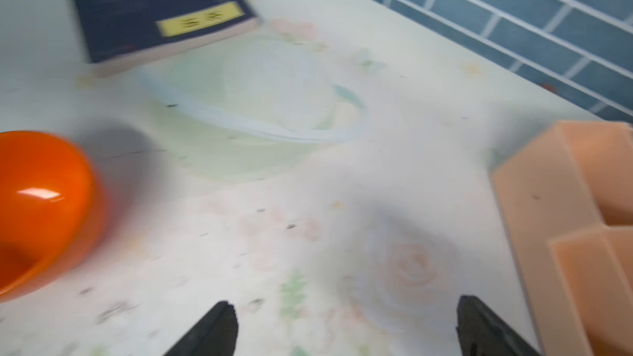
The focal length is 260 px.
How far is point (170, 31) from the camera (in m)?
0.316
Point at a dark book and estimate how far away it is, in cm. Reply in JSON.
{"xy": [144, 20], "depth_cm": 32.0}
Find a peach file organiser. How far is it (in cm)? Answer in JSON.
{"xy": [603, 191], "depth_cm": 23.4}
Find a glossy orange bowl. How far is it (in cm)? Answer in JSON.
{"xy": [32, 200], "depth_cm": 21.3}
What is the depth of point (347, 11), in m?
0.395
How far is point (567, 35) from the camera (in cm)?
34.2
